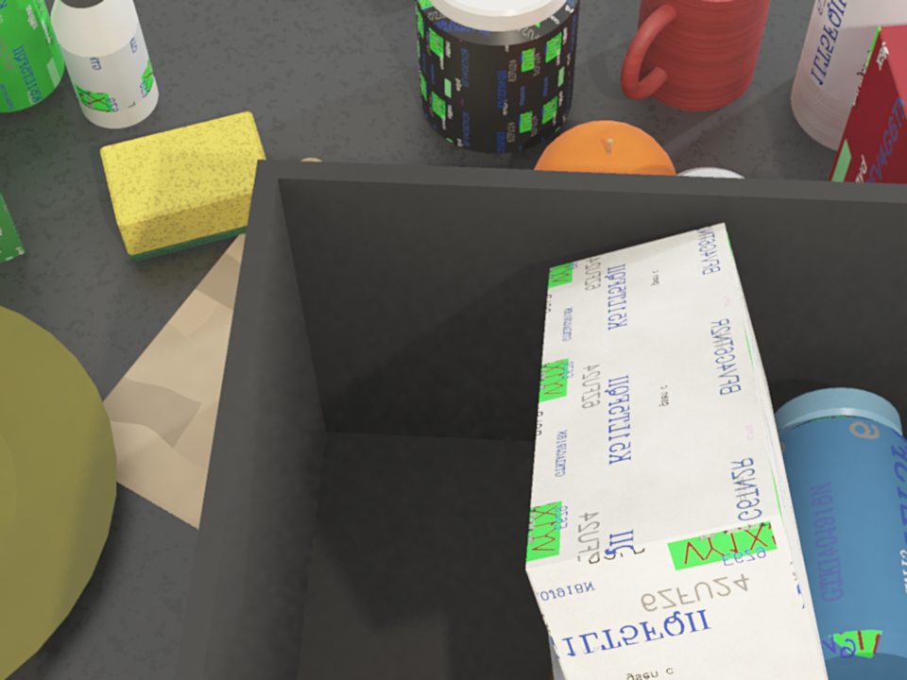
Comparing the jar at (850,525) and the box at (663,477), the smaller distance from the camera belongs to the box.
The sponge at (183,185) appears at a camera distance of 83 centimetres.
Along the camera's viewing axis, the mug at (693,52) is 85 centimetres out.
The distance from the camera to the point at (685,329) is 52 centimetres.
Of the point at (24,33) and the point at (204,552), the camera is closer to the point at (204,552).
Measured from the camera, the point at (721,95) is 89 centimetres away.
